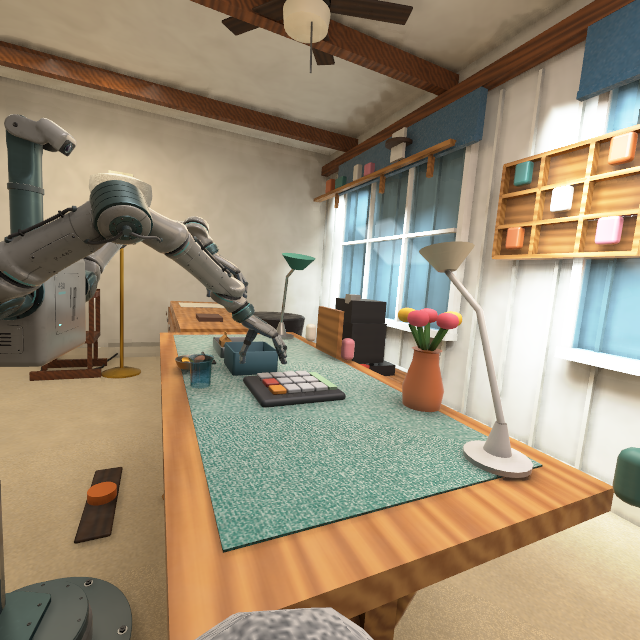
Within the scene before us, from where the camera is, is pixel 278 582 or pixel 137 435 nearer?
pixel 278 582

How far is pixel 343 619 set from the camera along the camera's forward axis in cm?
18.3

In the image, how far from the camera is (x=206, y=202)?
4.395 meters

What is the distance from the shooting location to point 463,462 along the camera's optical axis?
0.650 m

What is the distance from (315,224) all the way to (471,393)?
332.3cm

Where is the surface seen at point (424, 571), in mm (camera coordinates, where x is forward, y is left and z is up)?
(427, -129, -311)

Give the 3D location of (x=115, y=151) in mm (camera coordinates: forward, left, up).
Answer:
(3918, 2324, 1915)

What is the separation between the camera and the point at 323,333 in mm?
1496

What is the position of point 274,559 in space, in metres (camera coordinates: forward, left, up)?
(0.403, 0.053, -0.280)

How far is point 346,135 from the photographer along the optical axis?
4.269m

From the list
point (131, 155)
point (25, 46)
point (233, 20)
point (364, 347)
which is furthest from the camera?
point (131, 155)

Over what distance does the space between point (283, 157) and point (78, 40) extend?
242.0 cm

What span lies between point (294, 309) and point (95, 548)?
3917mm

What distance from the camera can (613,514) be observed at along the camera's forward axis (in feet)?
5.960

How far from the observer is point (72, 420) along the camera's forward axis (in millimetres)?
2455

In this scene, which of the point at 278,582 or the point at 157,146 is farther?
the point at 157,146

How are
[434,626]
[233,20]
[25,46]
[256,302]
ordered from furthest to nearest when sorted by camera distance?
[256,302]
[25,46]
[233,20]
[434,626]

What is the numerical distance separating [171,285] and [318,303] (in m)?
2.068

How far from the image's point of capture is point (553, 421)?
84.31 inches

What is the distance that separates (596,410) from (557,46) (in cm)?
215.4

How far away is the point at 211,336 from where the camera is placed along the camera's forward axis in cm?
172.3

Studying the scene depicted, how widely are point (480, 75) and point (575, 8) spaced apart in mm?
590
